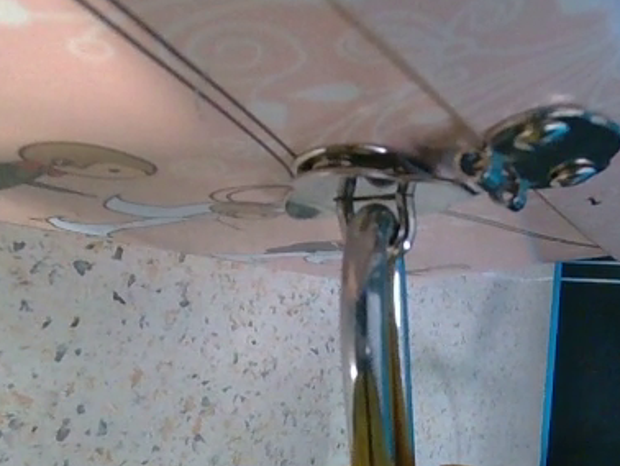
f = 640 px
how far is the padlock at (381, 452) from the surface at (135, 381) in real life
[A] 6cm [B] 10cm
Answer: B
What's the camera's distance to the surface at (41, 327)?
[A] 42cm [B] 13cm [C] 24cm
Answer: B
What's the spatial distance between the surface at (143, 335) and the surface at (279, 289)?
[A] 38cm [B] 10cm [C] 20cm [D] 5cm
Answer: D
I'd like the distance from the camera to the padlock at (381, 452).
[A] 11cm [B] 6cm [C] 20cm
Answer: B
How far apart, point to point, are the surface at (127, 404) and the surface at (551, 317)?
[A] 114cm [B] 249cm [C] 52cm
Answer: C
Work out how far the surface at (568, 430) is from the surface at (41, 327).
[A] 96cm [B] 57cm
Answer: B
